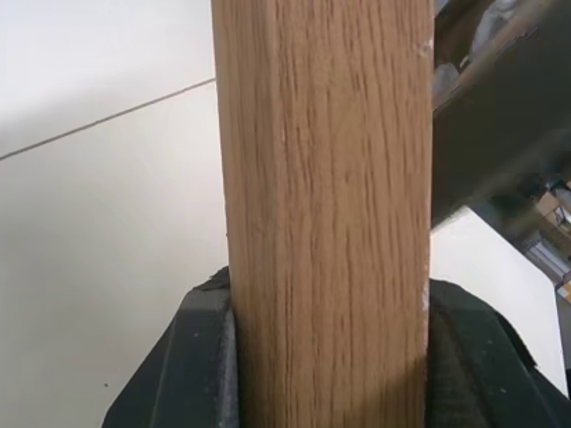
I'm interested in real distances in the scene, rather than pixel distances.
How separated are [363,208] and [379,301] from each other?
0.51 inches

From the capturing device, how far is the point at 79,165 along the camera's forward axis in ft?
0.879

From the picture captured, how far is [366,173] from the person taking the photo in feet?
0.246

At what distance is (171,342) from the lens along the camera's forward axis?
7.1 centimetres

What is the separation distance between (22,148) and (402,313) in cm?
23.0

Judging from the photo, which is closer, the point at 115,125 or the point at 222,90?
the point at 222,90

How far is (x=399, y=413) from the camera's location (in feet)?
0.248

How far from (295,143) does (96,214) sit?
202 millimetres

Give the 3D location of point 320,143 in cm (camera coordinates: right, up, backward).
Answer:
(0.5, 0.9, -7.5)

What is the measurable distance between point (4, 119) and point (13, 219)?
6.0 centimetres

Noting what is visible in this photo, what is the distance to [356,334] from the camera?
7.4 cm

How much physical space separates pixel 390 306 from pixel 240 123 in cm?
3.3

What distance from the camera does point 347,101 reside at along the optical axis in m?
0.075

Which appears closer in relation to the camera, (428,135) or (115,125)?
(428,135)

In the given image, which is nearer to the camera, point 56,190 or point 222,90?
point 222,90

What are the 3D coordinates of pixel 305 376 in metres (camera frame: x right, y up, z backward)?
(0.003, -0.022, -0.075)

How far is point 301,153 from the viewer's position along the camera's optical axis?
7.5 cm

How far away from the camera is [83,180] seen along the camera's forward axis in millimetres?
264

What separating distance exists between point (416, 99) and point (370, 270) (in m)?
0.024

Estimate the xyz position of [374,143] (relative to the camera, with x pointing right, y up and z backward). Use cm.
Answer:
(1.2, 1.0, -7.5)

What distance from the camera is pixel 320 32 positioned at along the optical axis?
74 mm
